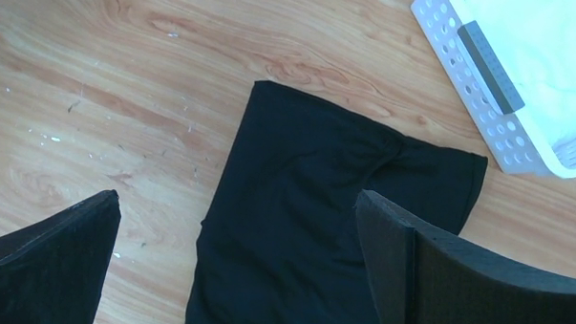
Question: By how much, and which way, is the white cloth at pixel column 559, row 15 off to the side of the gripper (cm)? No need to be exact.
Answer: 28 cm right

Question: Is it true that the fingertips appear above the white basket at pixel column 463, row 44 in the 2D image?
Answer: no

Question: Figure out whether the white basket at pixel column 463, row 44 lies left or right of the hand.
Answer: right

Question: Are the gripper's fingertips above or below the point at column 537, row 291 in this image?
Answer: above

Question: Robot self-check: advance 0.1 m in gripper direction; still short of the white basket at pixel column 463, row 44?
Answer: yes

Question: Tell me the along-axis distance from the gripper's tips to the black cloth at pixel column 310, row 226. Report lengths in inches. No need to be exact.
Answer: around 4 in

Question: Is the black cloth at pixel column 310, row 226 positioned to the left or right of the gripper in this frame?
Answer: right

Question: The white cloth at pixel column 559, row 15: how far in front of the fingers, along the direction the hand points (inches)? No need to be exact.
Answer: around 10 in

